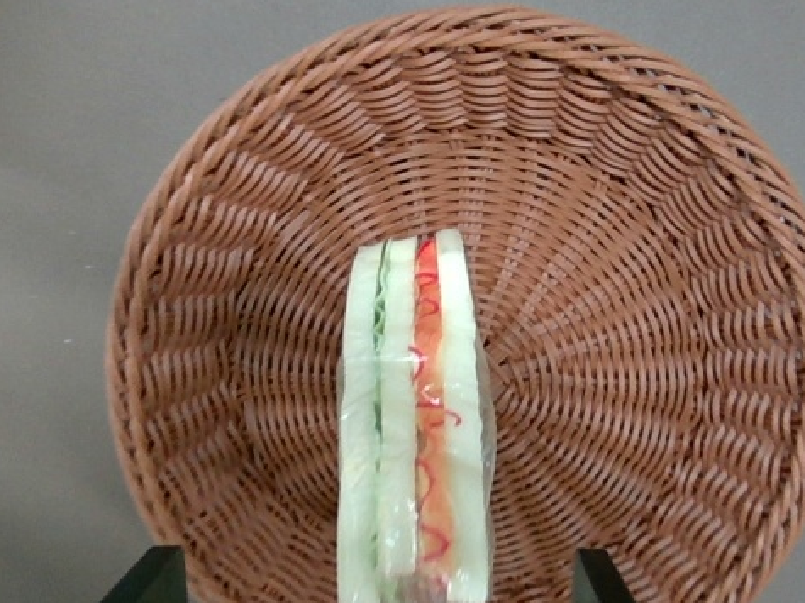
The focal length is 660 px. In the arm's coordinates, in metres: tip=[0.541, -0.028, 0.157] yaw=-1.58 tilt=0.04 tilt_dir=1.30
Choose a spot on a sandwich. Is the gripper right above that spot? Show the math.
Sandwich: pixel (410, 441)
Spot straight below the gripper: (401, 484)
Gap right in the picture ~ 0.003 m
Gap up in the picture ~ 0.011 m
Picture right, in the arm's axes = (cos(yaw), sin(yaw)) = (cos(-1.58), sin(-1.58)) = (-0.009, -1.000)
Picture up, in the arm's axes = (-sin(yaw), cos(yaw)) = (1.000, -0.009)
Move = gap right * picture right + gap up * picture up = 0.003 * (-0.009, -1.000) + 0.011 * (1.000, -0.009) = (0.011, -0.003) m
Target = tip + move = (0.541, -0.028) + (0.011, -0.003) = (0.552, -0.031) m
Distance to move = sqrt(0.011**2 + (-0.003)**2) = 0.011 m
Lined up (within 0.02 m)? 0.011 < 0.02, so yes
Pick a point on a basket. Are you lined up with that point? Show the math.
Basket: pixel (666, 358)
Spot straight below the gripper: (401, 484)
Gap right in the picture ~ 0.114 m
Gap up in the picture ~ 0.025 m
Picture right, in the arm's axes = (cos(yaw), sin(yaw)) = (cos(-1.58), sin(-1.58)) = (-0.009, -1.000)
Picture up, in the arm's axes = (-sin(yaw), cos(yaw)) = (1.000, -0.009)
Move = gap right * picture right + gap up * picture up = 0.114 * (-0.009, -1.000) + 0.025 * (1.000, -0.009) = (0.024, -0.114) m
Target = tip + move = (0.541, -0.028) + (0.024, -0.114) = (0.565, -0.142) m
Distance to move = sqrt(0.024**2 + (-0.114)**2) = 0.116 m
Lined up (within 0.02 m)? 0.116 >= 0.02, so no
